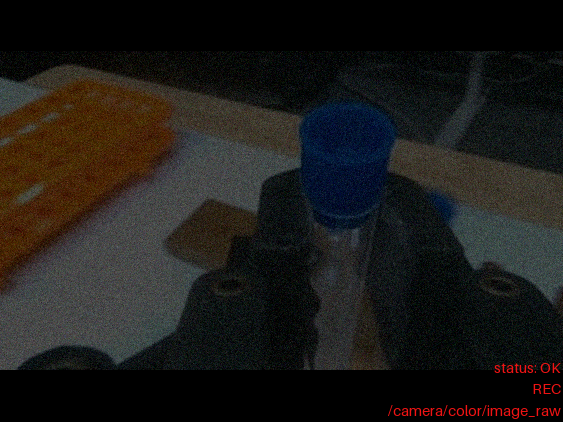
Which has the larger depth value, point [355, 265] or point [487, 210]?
Point [487, 210]
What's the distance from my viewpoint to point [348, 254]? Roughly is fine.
0.08m
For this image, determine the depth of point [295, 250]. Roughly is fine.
0.07m
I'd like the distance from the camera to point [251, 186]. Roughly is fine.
0.38m
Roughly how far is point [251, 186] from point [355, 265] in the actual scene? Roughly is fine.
0.30m
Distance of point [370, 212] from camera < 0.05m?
Nope
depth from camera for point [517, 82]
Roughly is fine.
1.78m
